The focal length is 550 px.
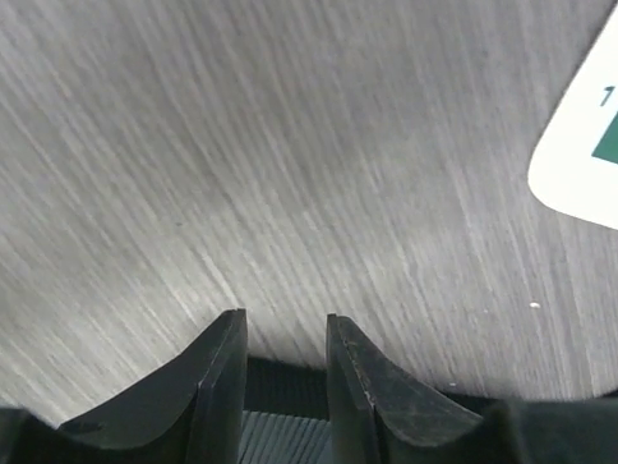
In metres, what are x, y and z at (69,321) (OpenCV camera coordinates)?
(-0.082, 0.031, 0.186)

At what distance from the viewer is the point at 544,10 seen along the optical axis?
153 mm

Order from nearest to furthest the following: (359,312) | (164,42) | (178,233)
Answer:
(164,42), (178,233), (359,312)

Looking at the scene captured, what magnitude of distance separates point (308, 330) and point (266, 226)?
0.046 metres

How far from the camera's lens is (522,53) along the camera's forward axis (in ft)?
0.520

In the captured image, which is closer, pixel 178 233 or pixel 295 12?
pixel 295 12

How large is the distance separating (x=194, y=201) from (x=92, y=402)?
95mm

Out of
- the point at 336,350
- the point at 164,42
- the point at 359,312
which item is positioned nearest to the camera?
the point at 336,350

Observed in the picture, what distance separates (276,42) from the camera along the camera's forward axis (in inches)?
5.89

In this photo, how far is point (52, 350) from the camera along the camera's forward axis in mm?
191

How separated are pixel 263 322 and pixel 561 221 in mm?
107

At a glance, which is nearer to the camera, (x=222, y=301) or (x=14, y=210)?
(x=14, y=210)

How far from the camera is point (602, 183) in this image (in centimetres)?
18.1

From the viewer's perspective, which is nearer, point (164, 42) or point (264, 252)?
point (164, 42)

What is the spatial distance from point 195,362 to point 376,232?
9.3 centimetres

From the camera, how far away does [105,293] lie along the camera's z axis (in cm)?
18.2

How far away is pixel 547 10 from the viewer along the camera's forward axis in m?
0.154

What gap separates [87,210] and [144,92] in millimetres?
42

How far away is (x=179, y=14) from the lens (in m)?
0.143

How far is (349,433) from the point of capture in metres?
0.087

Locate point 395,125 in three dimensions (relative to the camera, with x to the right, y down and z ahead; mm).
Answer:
(25, -31, 164)

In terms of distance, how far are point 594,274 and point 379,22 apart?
121 mm

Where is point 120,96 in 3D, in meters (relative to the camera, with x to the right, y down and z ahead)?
(-0.052, -0.037, 0.151)
